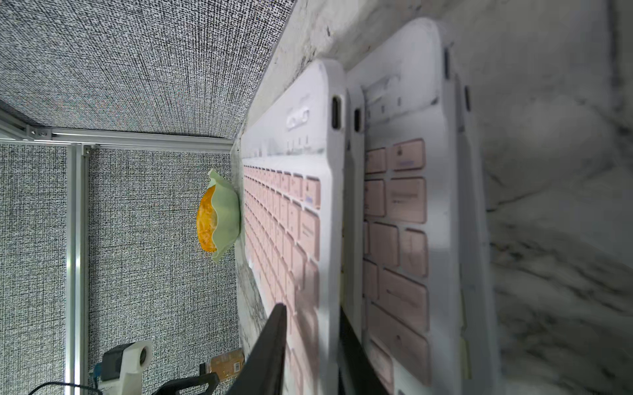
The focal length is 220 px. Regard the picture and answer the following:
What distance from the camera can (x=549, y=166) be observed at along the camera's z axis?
0.06 metres

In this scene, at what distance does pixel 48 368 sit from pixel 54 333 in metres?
0.08

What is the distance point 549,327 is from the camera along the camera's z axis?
6.5 centimetres

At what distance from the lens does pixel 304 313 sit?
0.08 meters

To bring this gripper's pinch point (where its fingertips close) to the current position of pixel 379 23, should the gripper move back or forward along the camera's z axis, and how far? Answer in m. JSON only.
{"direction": "forward", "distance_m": 0.025}

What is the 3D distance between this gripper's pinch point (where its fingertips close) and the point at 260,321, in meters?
0.37

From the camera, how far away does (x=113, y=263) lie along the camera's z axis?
0.63 meters

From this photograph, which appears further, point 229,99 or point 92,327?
point 92,327

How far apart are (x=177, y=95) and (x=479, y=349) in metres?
0.60

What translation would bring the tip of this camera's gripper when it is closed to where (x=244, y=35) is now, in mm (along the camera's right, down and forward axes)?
(-96, -269, 236)

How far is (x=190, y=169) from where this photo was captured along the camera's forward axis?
2.413 feet

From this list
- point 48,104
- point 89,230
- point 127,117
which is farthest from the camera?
point 89,230

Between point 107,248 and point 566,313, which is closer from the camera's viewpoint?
point 566,313

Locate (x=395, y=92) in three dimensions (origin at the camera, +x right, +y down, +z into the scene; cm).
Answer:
(3.1, -3.3, 7.9)

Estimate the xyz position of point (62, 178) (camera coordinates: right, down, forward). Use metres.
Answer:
(-0.663, -0.033, 0.595)

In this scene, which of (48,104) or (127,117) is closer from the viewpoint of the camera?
(48,104)

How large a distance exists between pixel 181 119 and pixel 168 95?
0.13m

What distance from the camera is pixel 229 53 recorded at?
36.7 centimetres

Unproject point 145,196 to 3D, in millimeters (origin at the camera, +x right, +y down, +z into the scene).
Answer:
(-496, 12, 676)

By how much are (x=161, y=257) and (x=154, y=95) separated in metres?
0.45

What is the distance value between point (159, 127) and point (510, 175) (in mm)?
769

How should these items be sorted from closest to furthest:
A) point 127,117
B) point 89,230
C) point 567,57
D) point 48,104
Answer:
1. point 567,57
2. point 48,104
3. point 127,117
4. point 89,230

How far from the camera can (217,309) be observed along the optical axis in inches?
28.86

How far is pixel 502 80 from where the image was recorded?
7.2 centimetres

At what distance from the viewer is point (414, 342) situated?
76mm

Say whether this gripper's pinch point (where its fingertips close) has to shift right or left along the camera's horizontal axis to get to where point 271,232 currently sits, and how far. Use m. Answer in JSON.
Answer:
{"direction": "left", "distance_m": 0.024}

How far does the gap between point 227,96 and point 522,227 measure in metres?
0.54
